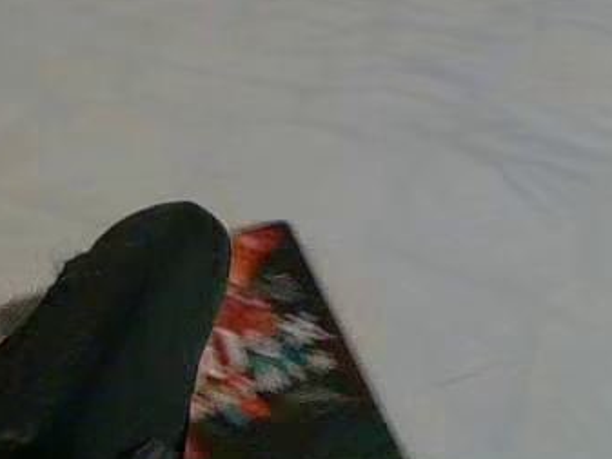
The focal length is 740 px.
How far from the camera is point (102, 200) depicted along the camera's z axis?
39.4cm

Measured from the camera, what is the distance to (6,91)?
18.46 inches

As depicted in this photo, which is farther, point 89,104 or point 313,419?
point 89,104

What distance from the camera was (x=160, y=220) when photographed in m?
0.10

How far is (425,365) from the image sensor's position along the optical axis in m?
0.32

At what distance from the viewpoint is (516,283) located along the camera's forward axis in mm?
352

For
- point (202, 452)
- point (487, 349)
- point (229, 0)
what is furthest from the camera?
point (229, 0)

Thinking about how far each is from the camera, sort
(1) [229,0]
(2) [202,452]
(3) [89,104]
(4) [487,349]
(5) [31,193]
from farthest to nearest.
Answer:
(1) [229,0], (3) [89,104], (5) [31,193], (4) [487,349], (2) [202,452]

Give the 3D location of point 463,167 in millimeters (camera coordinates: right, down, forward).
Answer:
(91, -36, 416)

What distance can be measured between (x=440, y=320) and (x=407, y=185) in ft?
0.31

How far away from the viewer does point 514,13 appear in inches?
21.76

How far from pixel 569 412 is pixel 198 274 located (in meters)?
0.25

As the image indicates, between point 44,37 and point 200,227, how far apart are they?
470 mm

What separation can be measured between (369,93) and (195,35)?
138mm

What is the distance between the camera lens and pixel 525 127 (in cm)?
44.5

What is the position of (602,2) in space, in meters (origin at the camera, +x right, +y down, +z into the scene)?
(0.241, -0.185, 0.566)

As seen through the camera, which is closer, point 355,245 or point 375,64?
point 355,245

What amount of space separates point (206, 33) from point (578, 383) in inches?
13.82

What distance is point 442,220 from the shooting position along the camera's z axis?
1.261 feet

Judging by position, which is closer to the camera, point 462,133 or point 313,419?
point 313,419

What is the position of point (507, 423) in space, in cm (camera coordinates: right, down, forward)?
(8.2, 7.9, 29.7)

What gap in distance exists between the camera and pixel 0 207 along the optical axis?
0.39 meters

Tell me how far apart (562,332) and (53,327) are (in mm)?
299
